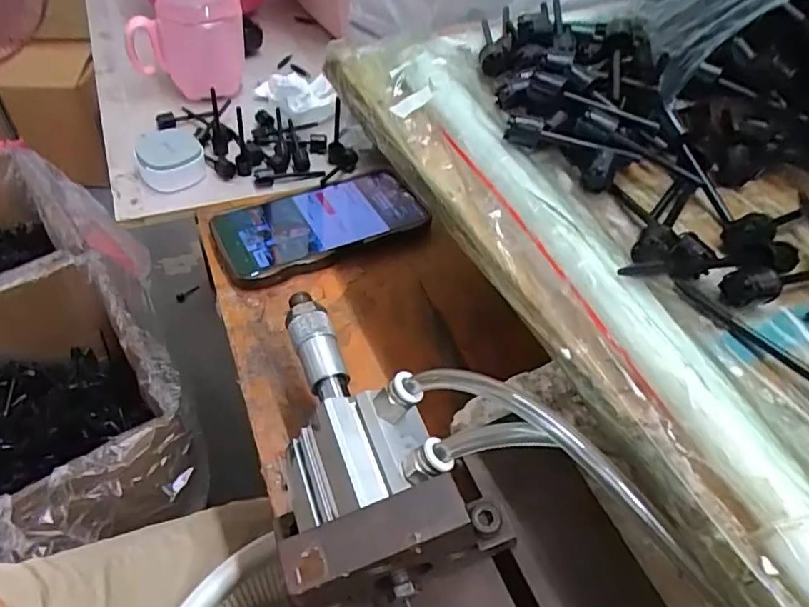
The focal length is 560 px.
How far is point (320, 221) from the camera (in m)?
0.435
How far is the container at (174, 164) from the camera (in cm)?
49.5
